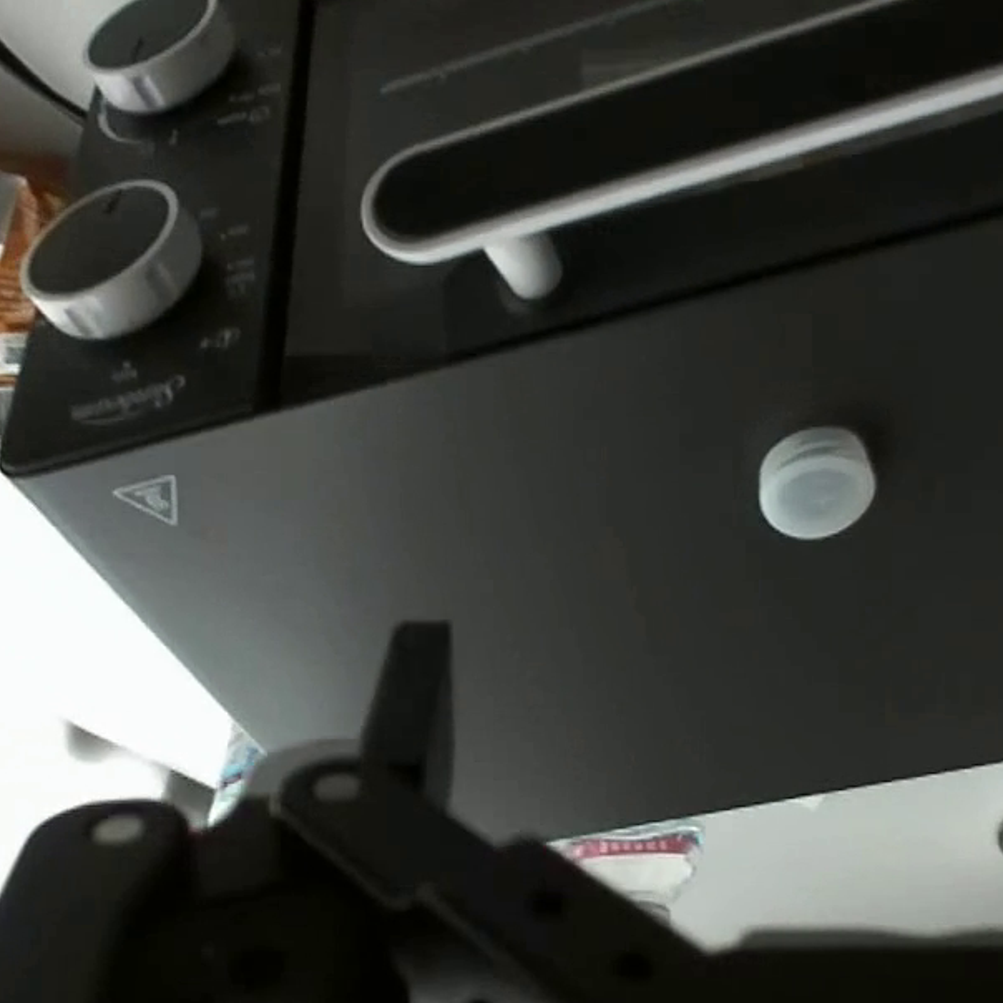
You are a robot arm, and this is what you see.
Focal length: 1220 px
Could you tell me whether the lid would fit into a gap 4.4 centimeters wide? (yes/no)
yes
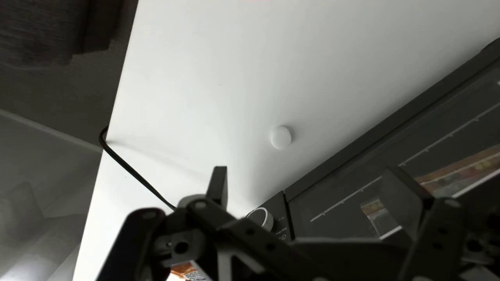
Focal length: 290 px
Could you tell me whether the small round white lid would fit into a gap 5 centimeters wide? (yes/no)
yes
